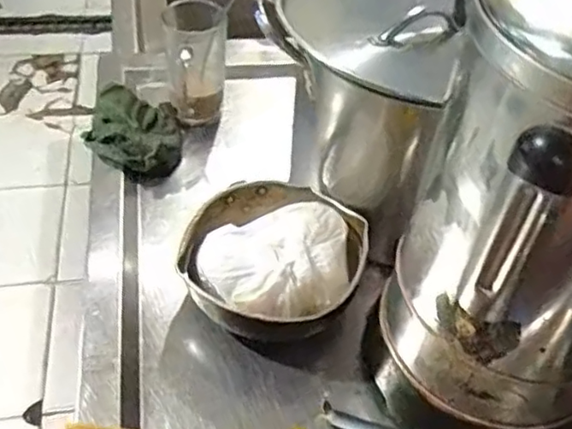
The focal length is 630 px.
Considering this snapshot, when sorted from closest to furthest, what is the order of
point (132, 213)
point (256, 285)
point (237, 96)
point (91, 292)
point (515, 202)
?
1. point (515, 202)
2. point (256, 285)
3. point (132, 213)
4. point (237, 96)
5. point (91, 292)

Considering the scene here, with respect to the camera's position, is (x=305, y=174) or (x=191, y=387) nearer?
(x=191, y=387)

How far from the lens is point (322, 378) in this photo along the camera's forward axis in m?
0.666

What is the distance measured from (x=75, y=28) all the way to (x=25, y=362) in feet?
5.146

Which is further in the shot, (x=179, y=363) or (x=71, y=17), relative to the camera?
(x=71, y=17)

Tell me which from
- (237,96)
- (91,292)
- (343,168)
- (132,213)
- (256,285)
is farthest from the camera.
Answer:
(91,292)

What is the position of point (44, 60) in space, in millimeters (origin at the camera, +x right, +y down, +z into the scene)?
(-938, -600, 2459)

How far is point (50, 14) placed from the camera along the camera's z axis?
2688 mm

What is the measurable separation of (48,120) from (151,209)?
160.2cm

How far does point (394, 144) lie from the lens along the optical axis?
0.711 m

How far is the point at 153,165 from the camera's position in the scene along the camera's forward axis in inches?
33.16

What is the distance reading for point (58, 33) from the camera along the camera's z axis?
8.773ft

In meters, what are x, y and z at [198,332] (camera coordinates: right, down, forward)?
(-0.096, 0.129, 0.691)

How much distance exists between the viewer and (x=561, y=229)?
1.389 ft

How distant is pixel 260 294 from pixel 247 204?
0.538ft

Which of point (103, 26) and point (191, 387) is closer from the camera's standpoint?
point (191, 387)

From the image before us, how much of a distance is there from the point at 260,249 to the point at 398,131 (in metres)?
0.206

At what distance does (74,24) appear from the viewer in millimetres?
2692

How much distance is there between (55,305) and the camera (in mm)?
1738

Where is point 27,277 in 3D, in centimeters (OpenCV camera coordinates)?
(-72.9, 17.7, 178.1)

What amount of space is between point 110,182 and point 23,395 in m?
0.975

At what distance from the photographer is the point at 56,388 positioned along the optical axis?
60.80 inches

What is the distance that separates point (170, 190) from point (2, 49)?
6.668ft
